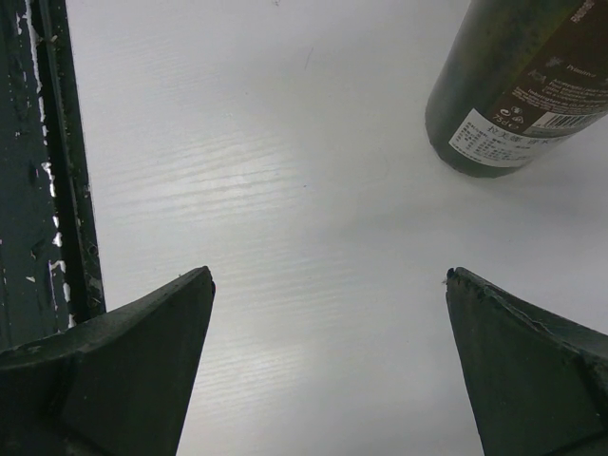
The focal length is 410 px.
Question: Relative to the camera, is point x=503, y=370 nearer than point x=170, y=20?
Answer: yep

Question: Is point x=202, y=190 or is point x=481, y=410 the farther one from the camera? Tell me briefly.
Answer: Point x=202, y=190 is further.

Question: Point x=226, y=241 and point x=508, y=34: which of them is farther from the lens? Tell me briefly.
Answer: That's point x=226, y=241.

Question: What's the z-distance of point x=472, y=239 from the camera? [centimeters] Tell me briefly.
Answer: Looks like 24.8 centimetres.

